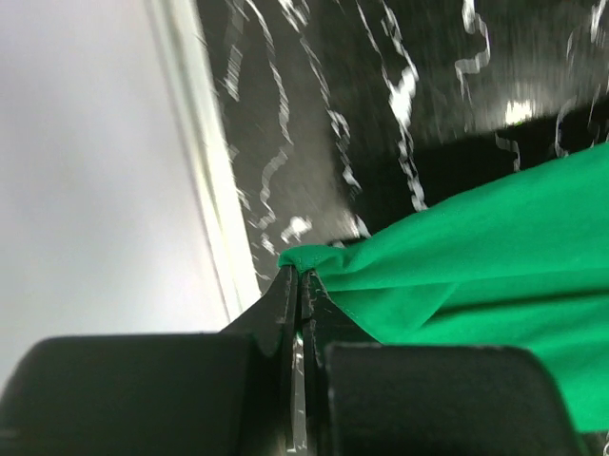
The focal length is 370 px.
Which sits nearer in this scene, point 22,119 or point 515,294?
point 22,119

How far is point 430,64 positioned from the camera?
19.8 centimetres

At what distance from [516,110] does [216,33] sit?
17.4 cm

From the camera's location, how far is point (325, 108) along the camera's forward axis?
0.217 m

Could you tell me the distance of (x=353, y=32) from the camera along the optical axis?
201 mm

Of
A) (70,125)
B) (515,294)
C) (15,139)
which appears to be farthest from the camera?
(515,294)

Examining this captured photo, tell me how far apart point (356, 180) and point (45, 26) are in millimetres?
172

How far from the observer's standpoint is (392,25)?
0.196m

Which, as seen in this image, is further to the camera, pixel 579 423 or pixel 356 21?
pixel 579 423

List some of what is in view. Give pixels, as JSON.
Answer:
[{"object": "green cloth", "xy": [476, 257]}]

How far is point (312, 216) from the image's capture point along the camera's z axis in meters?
0.242

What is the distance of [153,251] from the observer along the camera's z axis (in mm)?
227

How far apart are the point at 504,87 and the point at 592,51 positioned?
0.133ft

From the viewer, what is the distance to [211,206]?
0.258 meters

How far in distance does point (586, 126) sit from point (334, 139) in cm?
13.4

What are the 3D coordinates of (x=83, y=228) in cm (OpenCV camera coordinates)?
(-10.8, -0.1, 17.8)

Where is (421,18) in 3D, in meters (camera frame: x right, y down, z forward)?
(0.060, -0.112, 0.192)

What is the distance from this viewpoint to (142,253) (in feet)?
0.713
